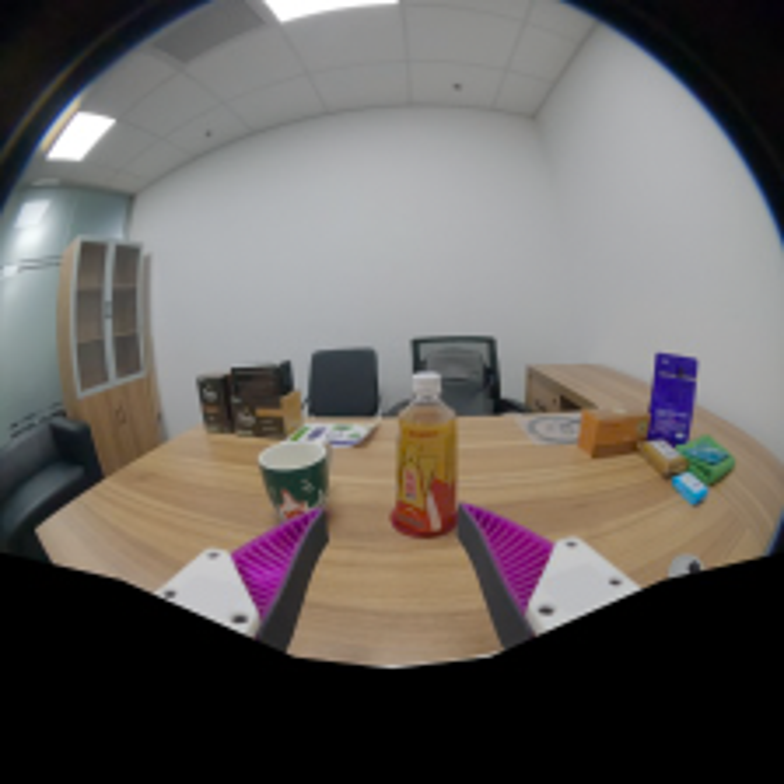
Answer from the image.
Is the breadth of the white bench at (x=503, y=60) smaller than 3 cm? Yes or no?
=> No white bench visible.
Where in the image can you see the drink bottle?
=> (x=425, y=460)
